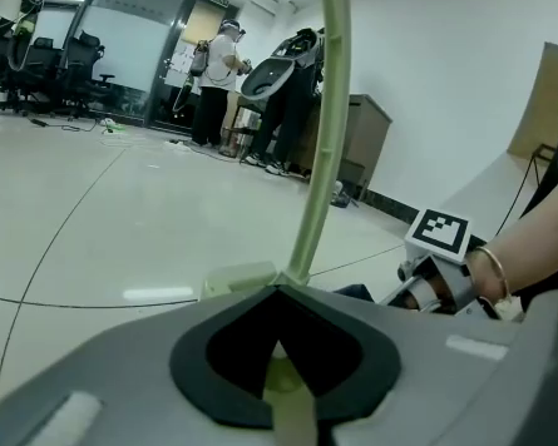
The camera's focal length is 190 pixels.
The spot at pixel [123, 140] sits 94.2 cm from the camera.
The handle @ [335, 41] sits 7.7 cm from the camera.
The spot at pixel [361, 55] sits 138.7 cm from the camera.
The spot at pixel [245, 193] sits 72.3 cm from the camera.
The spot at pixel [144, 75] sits 197.5 cm from the camera.
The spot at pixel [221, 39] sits 137.2 cm from the camera.
